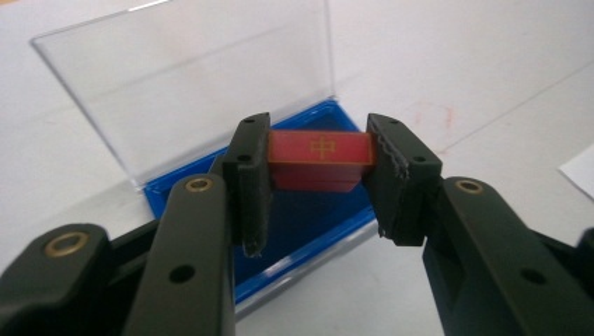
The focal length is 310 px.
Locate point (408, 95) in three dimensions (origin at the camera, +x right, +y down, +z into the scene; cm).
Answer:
(8.6, -5.6, 23.4)

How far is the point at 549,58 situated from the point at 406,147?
271 mm

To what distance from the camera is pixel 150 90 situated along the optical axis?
0.222m

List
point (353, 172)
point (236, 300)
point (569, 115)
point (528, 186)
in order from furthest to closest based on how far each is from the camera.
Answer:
point (569, 115) → point (528, 186) → point (236, 300) → point (353, 172)

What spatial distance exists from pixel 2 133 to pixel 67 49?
8.0 centimetres

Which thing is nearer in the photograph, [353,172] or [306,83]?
[353,172]

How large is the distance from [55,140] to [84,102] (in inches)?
1.31

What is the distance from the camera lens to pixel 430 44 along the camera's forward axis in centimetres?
26.3

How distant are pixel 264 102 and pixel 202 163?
0.235 ft

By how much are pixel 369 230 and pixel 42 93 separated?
0.245 m

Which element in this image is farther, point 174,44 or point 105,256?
point 174,44

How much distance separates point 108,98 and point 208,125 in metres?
0.076

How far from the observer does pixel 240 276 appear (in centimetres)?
15.1

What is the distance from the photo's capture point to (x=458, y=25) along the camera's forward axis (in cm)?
27.7

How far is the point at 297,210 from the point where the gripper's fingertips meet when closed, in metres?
0.068

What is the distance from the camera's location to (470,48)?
10.36 inches

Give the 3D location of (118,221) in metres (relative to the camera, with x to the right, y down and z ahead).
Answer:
(-0.104, 0.031, 0.176)

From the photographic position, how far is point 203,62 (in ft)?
0.781

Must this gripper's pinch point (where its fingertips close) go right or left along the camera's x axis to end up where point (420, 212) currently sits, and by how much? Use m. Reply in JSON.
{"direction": "right", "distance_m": 0.030}

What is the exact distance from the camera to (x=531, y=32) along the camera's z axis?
0.277 meters

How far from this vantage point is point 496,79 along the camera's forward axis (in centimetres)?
24.7

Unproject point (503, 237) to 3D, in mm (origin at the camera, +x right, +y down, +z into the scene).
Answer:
(42, 14, 61)

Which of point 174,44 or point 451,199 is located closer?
point 451,199

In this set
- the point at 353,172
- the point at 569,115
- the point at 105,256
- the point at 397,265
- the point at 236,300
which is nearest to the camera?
the point at 105,256

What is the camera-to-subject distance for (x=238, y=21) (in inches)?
10.32

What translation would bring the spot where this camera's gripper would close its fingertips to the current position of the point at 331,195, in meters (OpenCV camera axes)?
(0.015, 0.020, 0.067)

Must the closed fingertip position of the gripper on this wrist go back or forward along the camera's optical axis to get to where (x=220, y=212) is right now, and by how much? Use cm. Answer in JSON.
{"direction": "back", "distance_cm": 4.0}
